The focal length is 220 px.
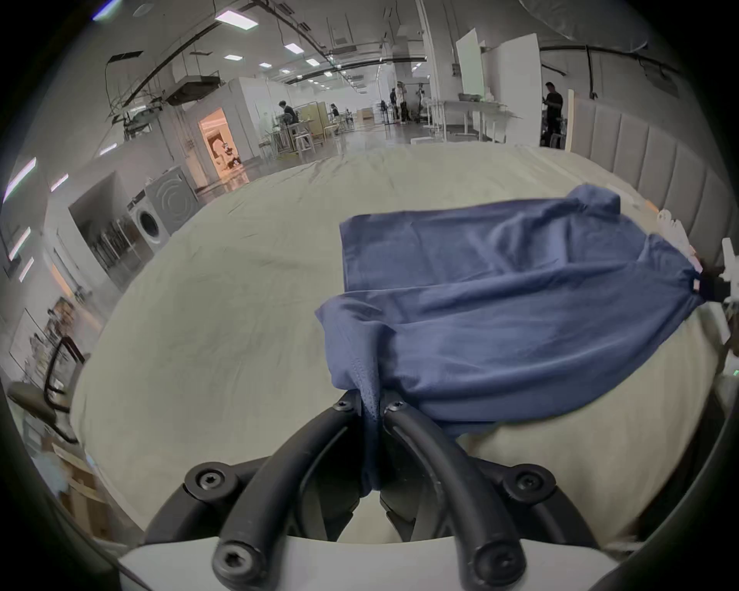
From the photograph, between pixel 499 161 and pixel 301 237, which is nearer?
pixel 301 237

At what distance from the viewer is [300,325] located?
24.0cm

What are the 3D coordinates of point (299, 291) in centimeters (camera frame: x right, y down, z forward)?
(-9.3, -0.6, 28.2)

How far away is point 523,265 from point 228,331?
38.8 centimetres

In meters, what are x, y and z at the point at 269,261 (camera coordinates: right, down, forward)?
(-0.177, -0.061, 0.360)

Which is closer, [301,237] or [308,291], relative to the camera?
[308,291]

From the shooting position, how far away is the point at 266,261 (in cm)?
36.7

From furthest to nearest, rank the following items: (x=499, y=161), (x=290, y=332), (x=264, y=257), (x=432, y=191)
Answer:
(x=499, y=161)
(x=432, y=191)
(x=264, y=257)
(x=290, y=332)

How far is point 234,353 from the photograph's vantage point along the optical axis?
23.3 cm

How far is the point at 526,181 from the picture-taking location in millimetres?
421

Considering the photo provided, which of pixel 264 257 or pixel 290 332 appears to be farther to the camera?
pixel 264 257

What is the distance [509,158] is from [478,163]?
18.6 cm

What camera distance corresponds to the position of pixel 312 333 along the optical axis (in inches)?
9.01

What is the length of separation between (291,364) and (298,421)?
61mm

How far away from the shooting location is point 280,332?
0.788 ft

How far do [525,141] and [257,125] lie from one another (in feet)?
22.190

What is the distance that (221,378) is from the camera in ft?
0.686

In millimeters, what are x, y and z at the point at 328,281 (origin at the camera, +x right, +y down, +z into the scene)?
(-54, -20, 283)

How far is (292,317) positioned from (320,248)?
14.1cm

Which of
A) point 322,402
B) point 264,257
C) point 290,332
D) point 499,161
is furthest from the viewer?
point 499,161

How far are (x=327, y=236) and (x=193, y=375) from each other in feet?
1.017

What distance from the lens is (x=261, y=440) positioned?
0.508 feet

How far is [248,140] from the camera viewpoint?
4867mm
